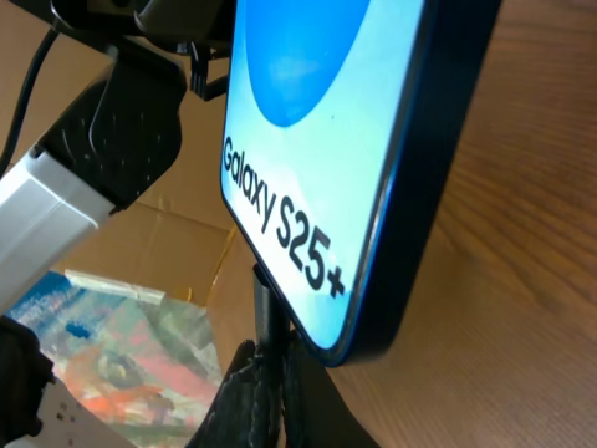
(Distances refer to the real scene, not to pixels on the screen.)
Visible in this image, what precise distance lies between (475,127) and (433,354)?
0.218 metres

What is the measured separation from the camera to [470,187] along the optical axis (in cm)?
38.9

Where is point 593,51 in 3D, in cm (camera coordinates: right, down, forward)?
(22.4, -13.1, 32.5)

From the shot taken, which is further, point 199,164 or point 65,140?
point 199,164

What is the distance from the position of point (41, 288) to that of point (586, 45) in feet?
3.377

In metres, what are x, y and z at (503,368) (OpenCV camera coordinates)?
(0.150, 0.107, 0.311)

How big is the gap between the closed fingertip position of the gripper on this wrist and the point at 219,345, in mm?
791

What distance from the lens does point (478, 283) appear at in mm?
351

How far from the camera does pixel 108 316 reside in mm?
958

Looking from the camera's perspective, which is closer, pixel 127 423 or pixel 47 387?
pixel 47 387

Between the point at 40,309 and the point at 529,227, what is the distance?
99.5cm

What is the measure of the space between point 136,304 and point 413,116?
103.5cm

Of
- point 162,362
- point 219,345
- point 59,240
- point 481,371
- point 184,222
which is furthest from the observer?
point 162,362

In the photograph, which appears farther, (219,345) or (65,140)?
(219,345)

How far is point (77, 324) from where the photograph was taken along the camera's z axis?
94.2 centimetres

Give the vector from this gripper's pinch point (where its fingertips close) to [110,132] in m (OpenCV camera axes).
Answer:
(-0.085, -0.080, 0.097)

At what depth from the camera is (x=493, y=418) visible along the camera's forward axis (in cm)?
30.6

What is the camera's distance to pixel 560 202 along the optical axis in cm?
31.2

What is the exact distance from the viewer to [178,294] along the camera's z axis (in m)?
0.981

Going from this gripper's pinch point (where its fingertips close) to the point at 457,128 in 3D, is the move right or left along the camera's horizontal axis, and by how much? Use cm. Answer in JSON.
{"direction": "right", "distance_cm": 2.6}

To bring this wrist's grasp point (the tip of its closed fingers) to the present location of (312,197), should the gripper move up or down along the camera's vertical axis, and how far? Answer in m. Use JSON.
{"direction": "up", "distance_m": 0.038}

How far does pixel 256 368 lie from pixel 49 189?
177 millimetres

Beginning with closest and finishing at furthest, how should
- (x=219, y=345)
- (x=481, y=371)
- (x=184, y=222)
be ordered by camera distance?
1. (x=481, y=371)
2. (x=219, y=345)
3. (x=184, y=222)

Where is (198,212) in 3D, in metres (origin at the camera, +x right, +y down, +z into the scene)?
(-0.232, -0.027, 0.917)

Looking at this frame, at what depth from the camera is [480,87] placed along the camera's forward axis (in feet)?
1.360

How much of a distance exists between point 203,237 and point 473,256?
27.19 inches

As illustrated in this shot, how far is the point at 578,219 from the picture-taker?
0.298m
